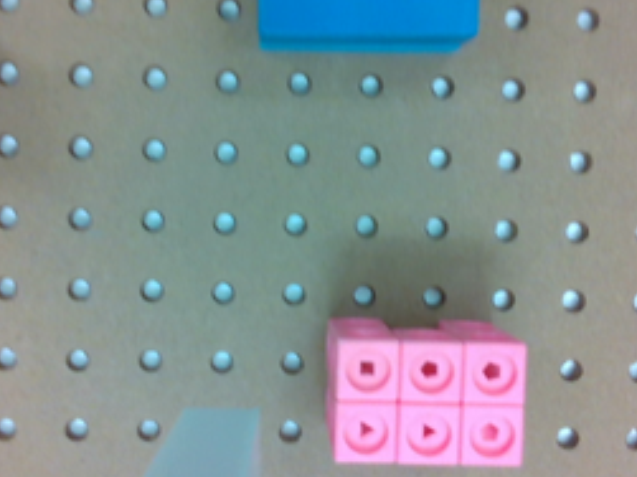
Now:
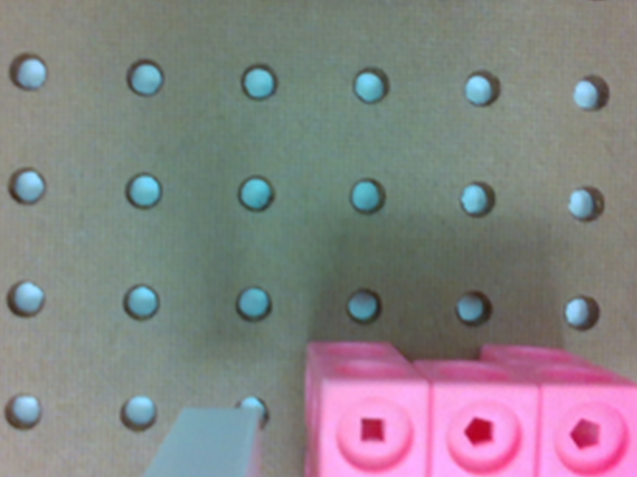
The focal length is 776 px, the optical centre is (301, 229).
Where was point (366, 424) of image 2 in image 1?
[363, 365]
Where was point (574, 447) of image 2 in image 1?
[485, 379]
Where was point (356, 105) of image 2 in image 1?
[359, 168]
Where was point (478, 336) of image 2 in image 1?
[437, 314]
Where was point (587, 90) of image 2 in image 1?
[508, 157]
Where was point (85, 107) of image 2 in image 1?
[188, 171]
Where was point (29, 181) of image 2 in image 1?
[153, 217]
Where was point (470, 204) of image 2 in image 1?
[432, 230]
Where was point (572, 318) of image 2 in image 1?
[497, 303]
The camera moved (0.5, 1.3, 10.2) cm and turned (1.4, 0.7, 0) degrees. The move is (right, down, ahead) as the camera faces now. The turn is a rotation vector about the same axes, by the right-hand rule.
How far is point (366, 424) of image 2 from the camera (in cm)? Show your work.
Match in image 1: (363, 365)
Lens distortion: small
Without the rotation = (363, 365) rotated by (-1.4, -0.7, 0) degrees = (354, 384)
Parallax in y = 384 - 424 = -40 px
Pixels from centre = 384 - 229 = 155 px
Depth = (focal length × move down - pixels from centre × move ahead) / parallax = (776 × 1.3 - 155 × 10.2) / (-40) = (1008.8 - 1581) / (-40) = -572.2 / (-40) = 14.3 cm
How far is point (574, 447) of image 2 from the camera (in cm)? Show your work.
Match in image 1: (485, 379)
Lens distortion: small
Without the rotation = (485, 379) rotated by (-1.4, -0.7, 0) degrees = (476, 398)
Parallax in x = 476 - 574 = -98 px
Pixels from centre = 476 - 301 = 175 px
Depth = (focal length × move right - pixels from centre × move ahead) / parallax = (776 × 0.5 - 175 × 10.2) / (-98) = (388 - 1785) / (-98) = -1397 / (-98) = 14.3 cm
